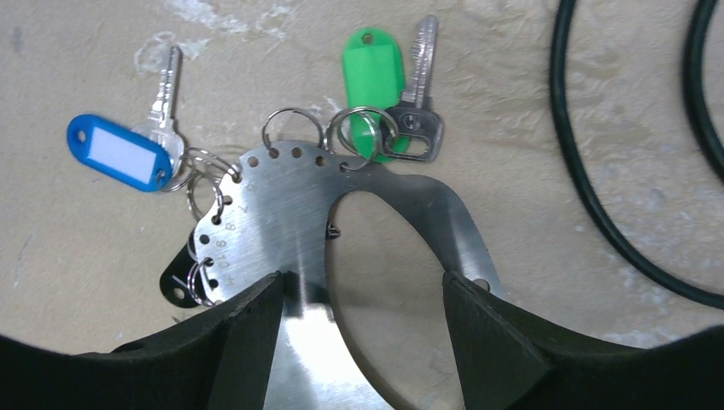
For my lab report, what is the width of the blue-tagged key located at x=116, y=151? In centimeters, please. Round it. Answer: 2 cm
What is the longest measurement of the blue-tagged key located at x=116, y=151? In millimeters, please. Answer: 49 mm
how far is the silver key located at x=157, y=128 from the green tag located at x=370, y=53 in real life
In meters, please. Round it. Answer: 0.09 m
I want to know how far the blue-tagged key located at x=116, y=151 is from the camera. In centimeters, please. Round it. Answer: 15 cm
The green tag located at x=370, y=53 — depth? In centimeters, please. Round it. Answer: 14 cm
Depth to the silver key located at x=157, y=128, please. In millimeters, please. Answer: 155 mm
